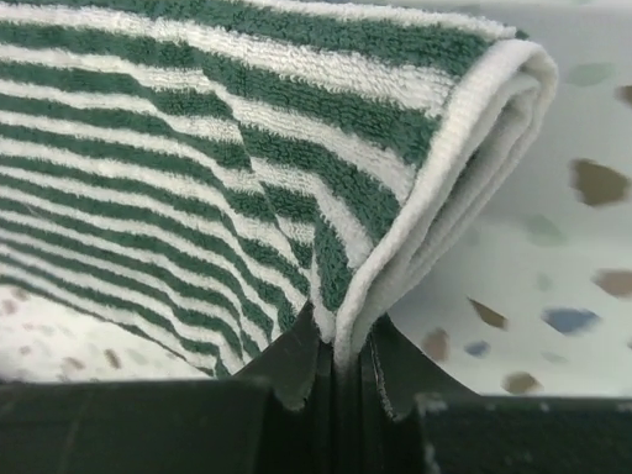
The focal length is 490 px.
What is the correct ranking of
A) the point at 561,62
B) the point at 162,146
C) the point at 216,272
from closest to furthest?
the point at 561,62 → the point at 162,146 → the point at 216,272

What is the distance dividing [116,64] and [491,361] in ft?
0.67

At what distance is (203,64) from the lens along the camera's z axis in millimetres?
173

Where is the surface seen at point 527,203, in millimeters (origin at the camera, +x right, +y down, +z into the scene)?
(74, -12, 165)

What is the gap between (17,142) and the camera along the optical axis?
0.897 ft

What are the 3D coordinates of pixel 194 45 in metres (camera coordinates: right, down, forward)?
(-0.042, -0.067, 0.174)

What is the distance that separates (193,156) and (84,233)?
11.9 centimetres

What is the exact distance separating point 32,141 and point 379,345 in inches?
9.70

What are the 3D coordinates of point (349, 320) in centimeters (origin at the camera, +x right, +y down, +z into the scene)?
(0.7, 1.8, 10.4)

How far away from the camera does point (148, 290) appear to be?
0.29 meters

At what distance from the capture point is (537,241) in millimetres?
169

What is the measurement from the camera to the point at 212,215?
0.22 m

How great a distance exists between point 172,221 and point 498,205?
6.04 inches

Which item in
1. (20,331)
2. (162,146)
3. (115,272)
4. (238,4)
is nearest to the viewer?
(238,4)

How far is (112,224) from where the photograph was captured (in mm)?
270

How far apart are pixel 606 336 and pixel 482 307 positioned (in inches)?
1.85

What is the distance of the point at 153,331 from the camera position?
307 mm

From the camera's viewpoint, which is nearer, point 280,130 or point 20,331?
point 280,130

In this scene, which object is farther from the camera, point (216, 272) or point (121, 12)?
point (216, 272)

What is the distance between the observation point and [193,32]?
173 mm

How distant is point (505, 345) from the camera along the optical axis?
0.20 meters

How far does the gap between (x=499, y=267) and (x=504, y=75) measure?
105 mm

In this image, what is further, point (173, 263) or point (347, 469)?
point (173, 263)
